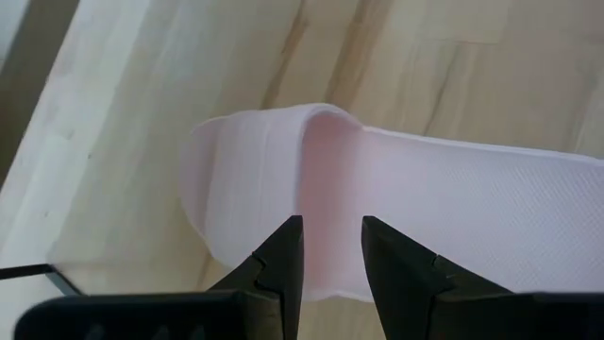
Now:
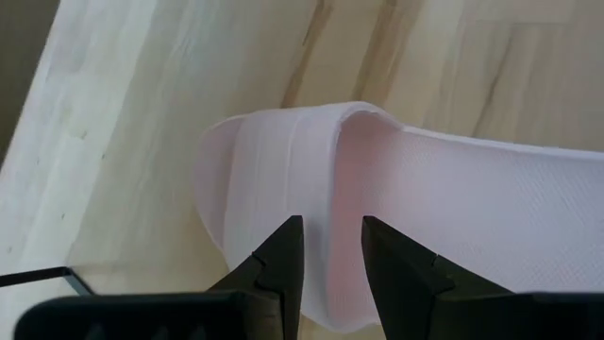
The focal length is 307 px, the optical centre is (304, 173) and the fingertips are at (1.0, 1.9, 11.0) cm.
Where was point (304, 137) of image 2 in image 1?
[276, 136]
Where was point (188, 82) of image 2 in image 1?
[174, 86]
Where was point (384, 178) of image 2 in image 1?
[349, 172]
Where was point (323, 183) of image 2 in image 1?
[291, 178]
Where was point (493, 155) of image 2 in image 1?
[439, 150]
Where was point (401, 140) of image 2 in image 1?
[362, 138]
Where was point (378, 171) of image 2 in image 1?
[344, 165]
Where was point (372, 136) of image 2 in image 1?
[336, 135]
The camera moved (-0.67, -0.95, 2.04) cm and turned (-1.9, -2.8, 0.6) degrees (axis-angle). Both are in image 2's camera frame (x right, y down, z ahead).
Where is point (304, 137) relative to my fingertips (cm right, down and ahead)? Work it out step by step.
Same point in image 1: (276, 136)
Lens distortion: small
Without the rotation = (276, 136) rotated by (1.9, 2.8, -0.6) degrees = (291, 126)
Disparity in x = 291 - 304 = -13 px
Pixels from centre = 291 - 304 = -13 px
Depth = (focal length * move right - pixels from centre * move ahead) / disparity = (307 * (-0.67) - (-13) * 2.04) / (-13) = (-205.69 - (-26.52)) / (-13) = -179.17 / (-13) = 13.8 cm
Right of the camera = (x - centre x) * depth / focal length = (304 - 304) * 13.8 / 307 = 0.0 cm
Down from the camera = (y - centre y) * depth / focal length = (137 - 173) * 13.8 / 307 = -1.6 cm
Offset = (right, down, depth) - fingertips = (0.0, -1.6, 13.8) - (1.0, 1.9, 11.0) = (-1.0, -3.5, 2.8) cm
Between the fingers? no
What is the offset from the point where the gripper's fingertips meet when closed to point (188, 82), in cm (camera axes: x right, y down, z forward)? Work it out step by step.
Same point in image 1: (174, 86)
Lens distortion: small
Without the rotation = (174, 86) rotated by (1.9, 2.8, -0.6) degrees = (189, 78)
Disparity in y = 78 - 82 = -4 px, too small to triangulate
Depth by eye: about 26.2 cm
Right of the camera = (x - centre x) * depth / focal length = (188 - 304) * 26.2 / 307 = -9.9 cm
Down from the camera = (y - centre y) * depth / focal length = (82 - 173) * 26.2 / 307 = -7.8 cm
Offset = (right, down, depth) - fingertips = (-9.9, -7.8, 26.2) - (1.0, 1.9, 11.0) = (-10.9, -9.7, 15.2) cm
Between the fingers? no
